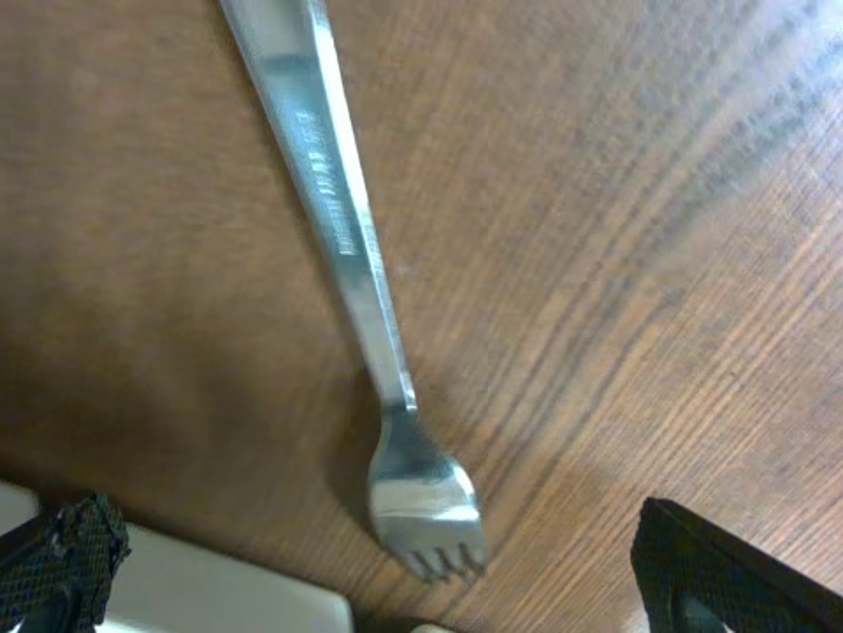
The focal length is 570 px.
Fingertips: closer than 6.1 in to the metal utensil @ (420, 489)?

yes

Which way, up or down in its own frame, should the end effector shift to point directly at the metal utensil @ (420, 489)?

Move the gripper down.

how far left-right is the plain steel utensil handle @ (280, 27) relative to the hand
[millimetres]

Just about 19 mm to the left.

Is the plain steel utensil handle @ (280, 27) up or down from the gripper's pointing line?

Shift up.

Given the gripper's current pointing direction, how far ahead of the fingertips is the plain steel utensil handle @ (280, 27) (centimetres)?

Around 5.7 cm to go.

